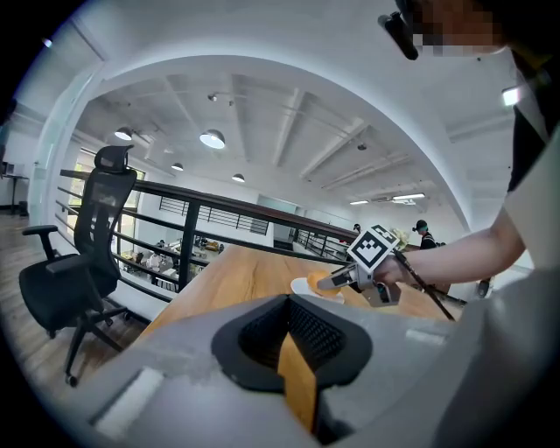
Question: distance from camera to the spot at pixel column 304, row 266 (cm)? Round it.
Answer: 60 centimeters

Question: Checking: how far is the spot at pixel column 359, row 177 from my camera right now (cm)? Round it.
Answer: 442 centimeters

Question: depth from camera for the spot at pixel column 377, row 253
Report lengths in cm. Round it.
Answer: 22 centimeters

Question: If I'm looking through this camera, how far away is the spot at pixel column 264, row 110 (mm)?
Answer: 2829 millimeters

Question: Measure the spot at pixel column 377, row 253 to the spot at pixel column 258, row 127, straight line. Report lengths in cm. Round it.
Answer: 472 centimeters

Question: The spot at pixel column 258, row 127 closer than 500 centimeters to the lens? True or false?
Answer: true

